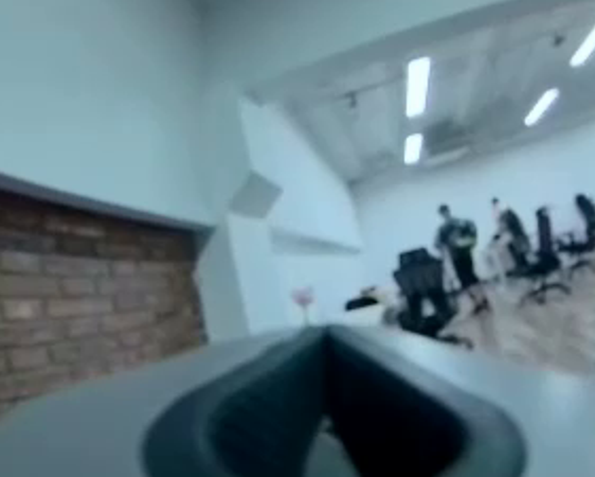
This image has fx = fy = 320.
The extra depth of the point at (x=534, y=128) over the point at (x=210, y=306) is 3.25 meters.
The vector from the point at (x=534, y=128) to the point at (x=325, y=119) has a length of 4.04 meters.
Seen from the camera, the point at (x=130, y=346) lies at a depth of 0.97 meters.
